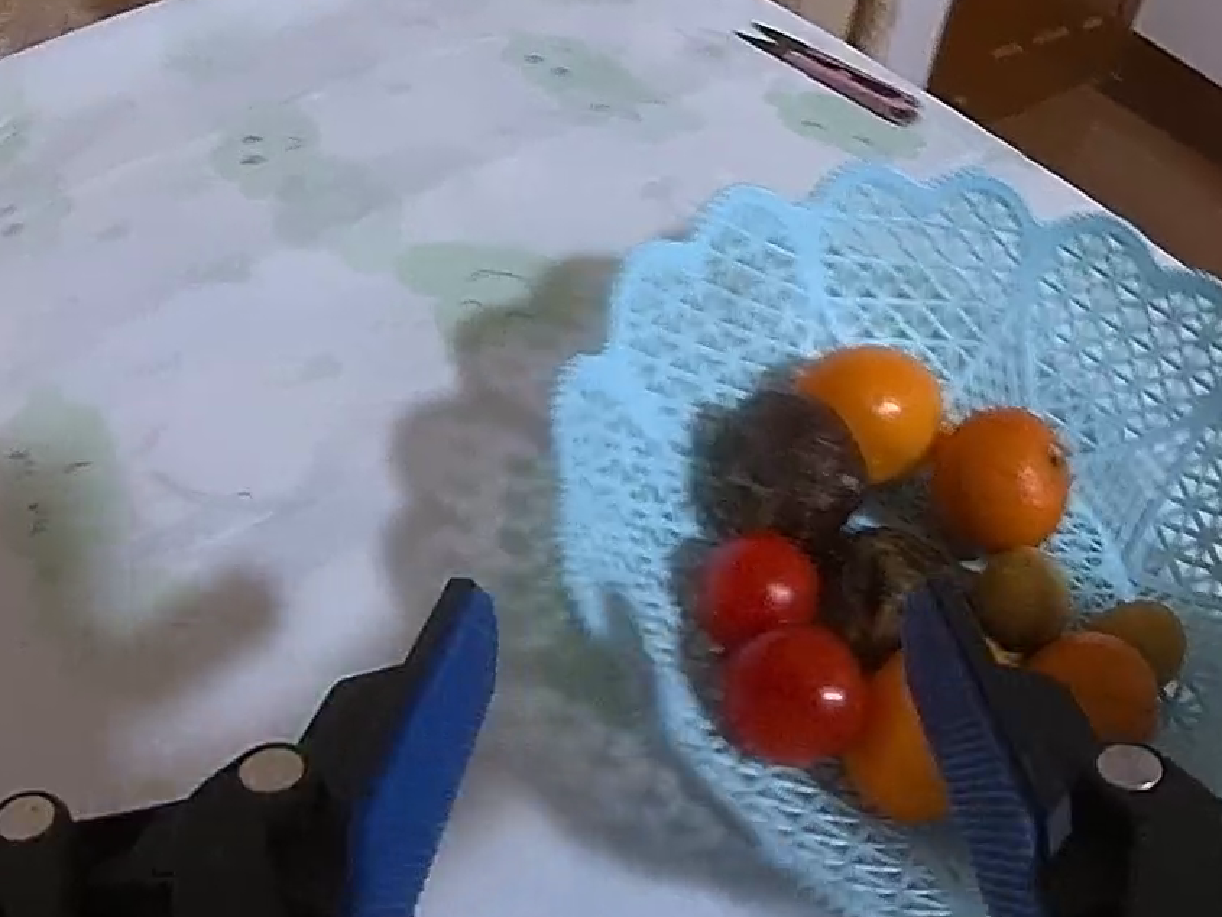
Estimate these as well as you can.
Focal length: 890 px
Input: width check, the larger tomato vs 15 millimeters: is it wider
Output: Yes.
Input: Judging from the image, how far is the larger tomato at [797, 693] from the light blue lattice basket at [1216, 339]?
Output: 174 millimeters.
